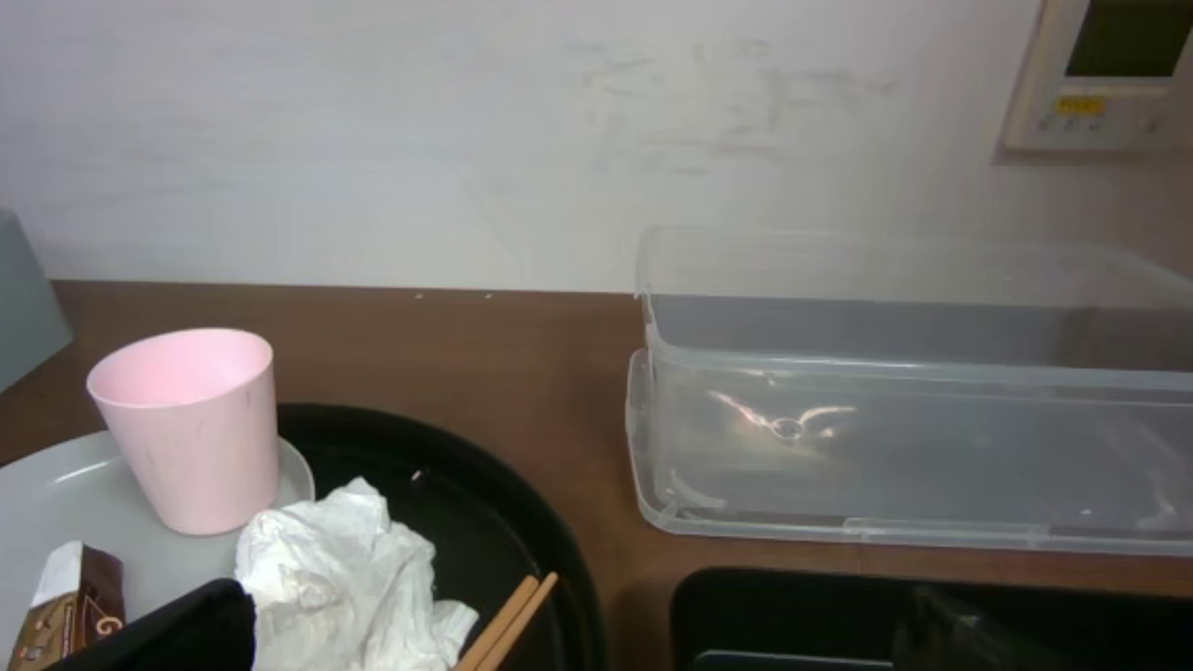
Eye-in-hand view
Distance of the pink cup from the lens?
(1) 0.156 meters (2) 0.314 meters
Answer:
2
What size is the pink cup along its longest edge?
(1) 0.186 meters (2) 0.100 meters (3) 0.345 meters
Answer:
2
